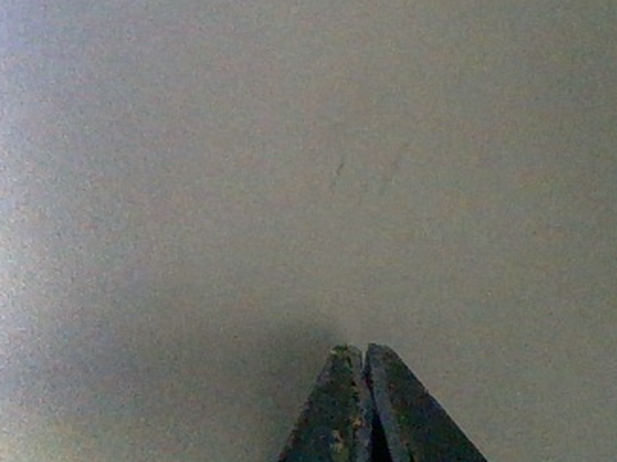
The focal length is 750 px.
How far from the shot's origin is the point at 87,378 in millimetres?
98

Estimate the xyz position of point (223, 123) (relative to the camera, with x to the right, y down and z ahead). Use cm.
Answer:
(-1.2, -1.5, 10.4)

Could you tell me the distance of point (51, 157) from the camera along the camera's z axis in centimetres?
9.8

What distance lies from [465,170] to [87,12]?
0.058m

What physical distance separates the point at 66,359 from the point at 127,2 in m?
0.049

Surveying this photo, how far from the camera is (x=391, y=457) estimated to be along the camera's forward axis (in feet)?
0.269

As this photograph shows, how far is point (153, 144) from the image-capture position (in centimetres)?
10.1

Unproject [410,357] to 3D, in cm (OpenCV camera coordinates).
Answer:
(1.5, 1.8, 11.1)

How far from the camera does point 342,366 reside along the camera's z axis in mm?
92

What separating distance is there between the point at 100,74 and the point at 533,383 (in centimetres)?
7.7

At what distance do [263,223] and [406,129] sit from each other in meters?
0.025

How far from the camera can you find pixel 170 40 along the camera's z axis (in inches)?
4.02

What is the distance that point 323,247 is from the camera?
4.23 inches

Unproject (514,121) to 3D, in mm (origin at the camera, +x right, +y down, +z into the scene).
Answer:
(31, -17, 114)

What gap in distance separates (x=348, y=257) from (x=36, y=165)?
0.146 ft

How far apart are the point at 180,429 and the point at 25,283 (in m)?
0.028

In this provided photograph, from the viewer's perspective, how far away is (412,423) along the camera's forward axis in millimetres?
82

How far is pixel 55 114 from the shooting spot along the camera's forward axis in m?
0.098
